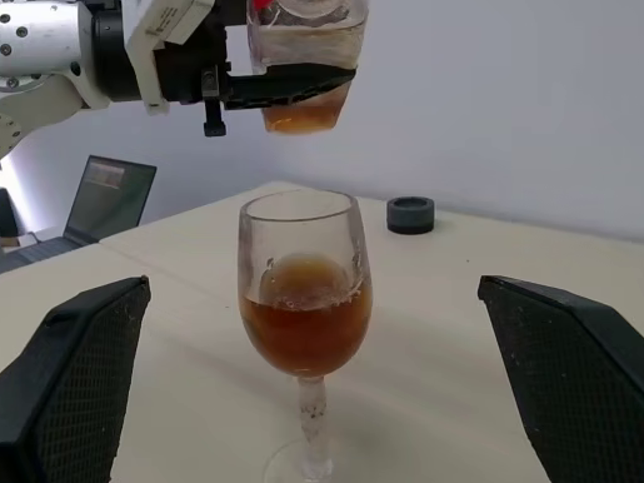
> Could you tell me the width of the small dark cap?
~60 mm
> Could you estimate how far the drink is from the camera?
~284 mm
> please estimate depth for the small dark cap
~636 mm
